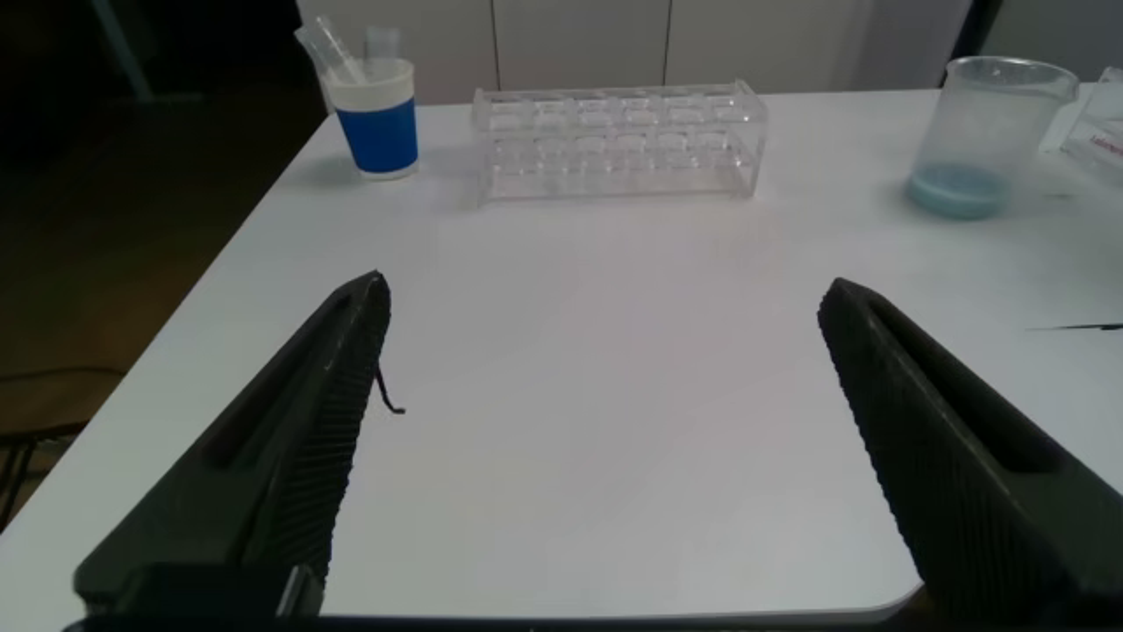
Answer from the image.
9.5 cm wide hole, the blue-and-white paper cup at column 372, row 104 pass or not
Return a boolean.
True
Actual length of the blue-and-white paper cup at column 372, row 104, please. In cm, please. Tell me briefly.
10.6 cm.
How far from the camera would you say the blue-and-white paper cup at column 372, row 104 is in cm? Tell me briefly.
Somewhere near 48.0 cm.
